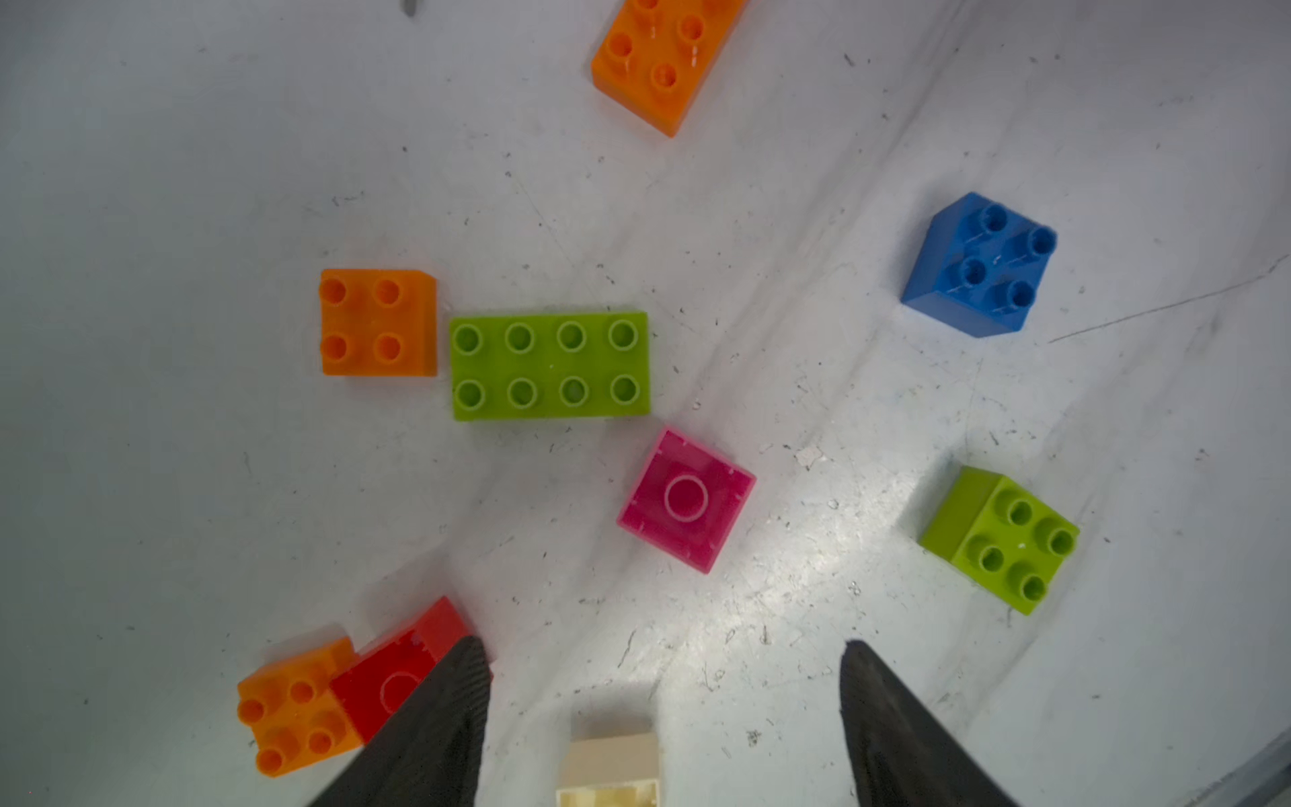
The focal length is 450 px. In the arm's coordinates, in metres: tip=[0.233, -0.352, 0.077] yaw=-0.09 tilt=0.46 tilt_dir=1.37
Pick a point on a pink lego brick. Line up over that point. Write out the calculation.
Pink lego brick: pixel (692, 489)
Going straight down, the gripper lands at: (657, 559)
Error right in the image ≈ 0.010 m
Error up in the image ≈ 0.026 m
Image right, in the arm's axes = (cos(yaw), sin(yaw)) = (cos(-0.09), sin(-0.09)) = (0.996, -0.090)
Image up, in the arm's axes = (-sin(yaw), cos(yaw)) = (0.090, 0.996)
Move = error right × image right + error up × image up = 0.010 × (0.996, -0.090) + 0.026 × (0.090, 0.996) = (0.012, 0.025) m
Goal = tip + move = (0.233, -0.352) + (0.012, 0.025) = (0.245, -0.327) m
Length of the move = √(0.012² + 0.025²) = 0.028 m
Already lined up (within 0.02 m)? 0.028 ≥ 0.02, so no
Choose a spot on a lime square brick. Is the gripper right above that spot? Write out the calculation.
Lime square brick: pixel (997, 530)
Going straight down, the gripper lands at: (657, 559)
Error right in the image ≈ 0.104 m
Error up in the image ≈ 0.012 m
Image right, in the arm's axes = (cos(yaw), sin(yaw)) = (cos(-0.09), sin(-0.09)) = (0.996, -0.090)
Image up, in the arm's axes = (-sin(yaw), cos(yaw)) = (0.090, 0.996)
Move = error right × image right + error up × image up = 0.104 × (0.996, -0.090) + 0.012 × (0.090, 0.996) = (0.105, 0.003) m
Goal = tip + move = (0.233, -0.352) + (0.105, 0.003) = (0.338, -0.349) m
Length of the move = √(0.105² + 0.003²) = 0.105 m
Lined up (within 0.02 m)? 0.105 ≥ 0.02, so no
